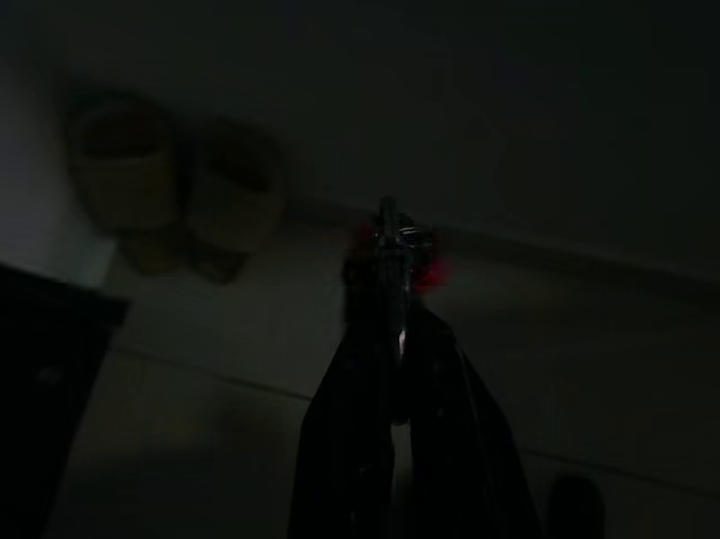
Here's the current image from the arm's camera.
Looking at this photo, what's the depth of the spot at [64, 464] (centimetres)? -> 66.4 centimetres
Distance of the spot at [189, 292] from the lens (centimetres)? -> 76.4 centimetres
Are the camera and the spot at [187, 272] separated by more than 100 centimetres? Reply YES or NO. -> NO
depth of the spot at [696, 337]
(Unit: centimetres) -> 77.4 centimetres
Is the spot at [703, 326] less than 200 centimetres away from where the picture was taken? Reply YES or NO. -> YES
